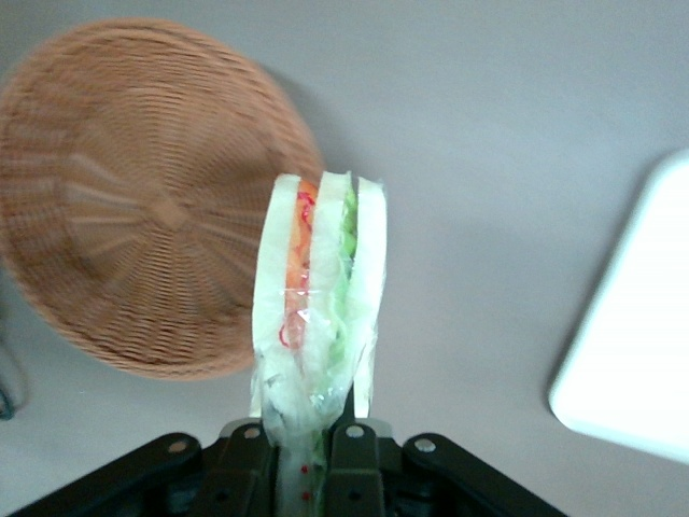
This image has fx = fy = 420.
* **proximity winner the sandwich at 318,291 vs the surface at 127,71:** The sandwich at 318,291
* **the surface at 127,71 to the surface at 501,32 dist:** 30.1 centimeters
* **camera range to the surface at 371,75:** 34.0 centimeters
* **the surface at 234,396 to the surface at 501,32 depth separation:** 11.4 centimeters
